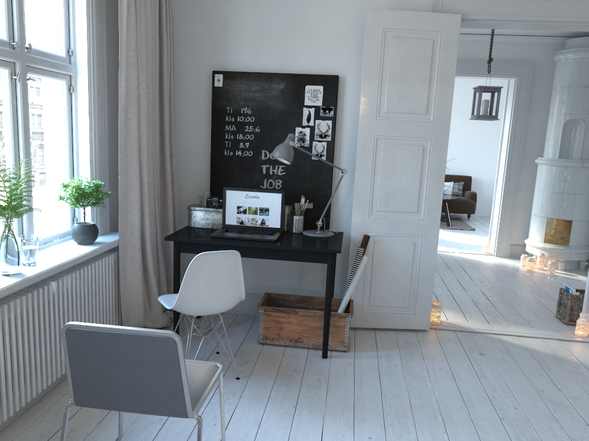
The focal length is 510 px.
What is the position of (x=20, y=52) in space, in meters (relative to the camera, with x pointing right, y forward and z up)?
(-1.39, 2.58, 0.90)

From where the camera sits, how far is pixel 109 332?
1.71 meters

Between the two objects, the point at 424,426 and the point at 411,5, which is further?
the point at 411,5

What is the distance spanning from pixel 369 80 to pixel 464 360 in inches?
81.2

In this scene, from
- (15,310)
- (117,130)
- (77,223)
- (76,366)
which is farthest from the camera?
(117,130)

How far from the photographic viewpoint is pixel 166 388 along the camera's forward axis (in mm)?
1778

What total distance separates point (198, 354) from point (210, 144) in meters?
1.62

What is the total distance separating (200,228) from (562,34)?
513 cm

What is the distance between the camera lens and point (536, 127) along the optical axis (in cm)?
653

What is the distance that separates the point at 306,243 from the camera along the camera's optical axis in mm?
3371

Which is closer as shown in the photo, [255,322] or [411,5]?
[411,5]

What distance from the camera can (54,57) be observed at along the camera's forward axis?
2.91m

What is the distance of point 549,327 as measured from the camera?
422 cm

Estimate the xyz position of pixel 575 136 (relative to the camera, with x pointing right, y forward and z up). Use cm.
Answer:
(334, 607, 111)

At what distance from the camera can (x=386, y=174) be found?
3.74 meters

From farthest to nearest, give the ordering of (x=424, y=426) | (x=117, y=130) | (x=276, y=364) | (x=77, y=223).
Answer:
(x=117, y=130), (x=276, y=364), (x=77, y=223), (x=424, y=426)

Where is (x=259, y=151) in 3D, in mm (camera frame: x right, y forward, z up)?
(-270, 3900, 602)

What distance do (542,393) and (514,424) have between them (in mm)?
496

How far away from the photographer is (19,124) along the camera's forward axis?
2.64 metres

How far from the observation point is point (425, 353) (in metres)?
3.58

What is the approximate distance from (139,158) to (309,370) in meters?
1.76

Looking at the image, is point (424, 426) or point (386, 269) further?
point (386, 269)

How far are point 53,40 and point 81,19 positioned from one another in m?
0.23
